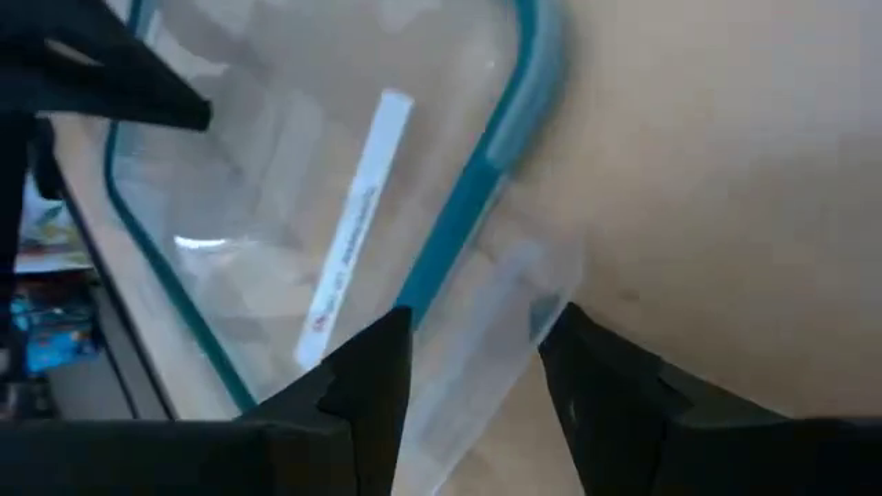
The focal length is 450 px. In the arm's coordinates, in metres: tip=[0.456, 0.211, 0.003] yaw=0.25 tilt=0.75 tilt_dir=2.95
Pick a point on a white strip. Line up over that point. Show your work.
White strip: at (396, 104)
Where the gripper would land: (481, 323)
Error right in the image ~ -0.026 m
Error up in the image ~ 0.056 m
Image right, in the arm's axes = (cos(yaw), sin(yaw)) = (cos(0.25), sin(0.25)) = (0.969, 0.247)
Image up, in the arm's axes = (-sin(yaw), cos(yaw)) = (-0.247, 0.969)
Move = error right * image right + error up * image up = -0.026 * (0.969, 0.247) + 0.056 * (-0.247, 0.969) = (-0.039, 0.048) m
New position = tip + move = (0.456, 0.211) + (-0.039, 0.048) = (0.417, 0.259) m
Distance to move = sqrt((-0.039)**2 + 0.048**2) = 0.062 m
Already lined up (within 0.02 m)? 0.062 >= 0.02, so no
